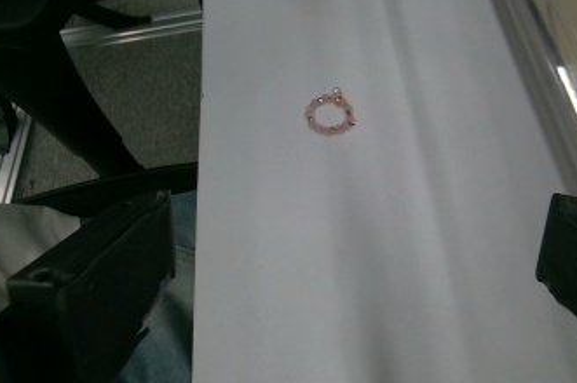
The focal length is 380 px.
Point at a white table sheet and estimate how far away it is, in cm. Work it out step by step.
Pixel: (370, 227)
Edges: (199, 174), (560, 174)
Size in the image = 560 - 199 = 361 px
Actual size ~ 19.1 cm
Depth = focal length * actual size / size in the image = 380 * 19.1 / 361 = 20.1 cm
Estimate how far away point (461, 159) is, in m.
0.199
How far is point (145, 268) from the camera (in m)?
0.067
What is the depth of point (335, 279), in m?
0.184
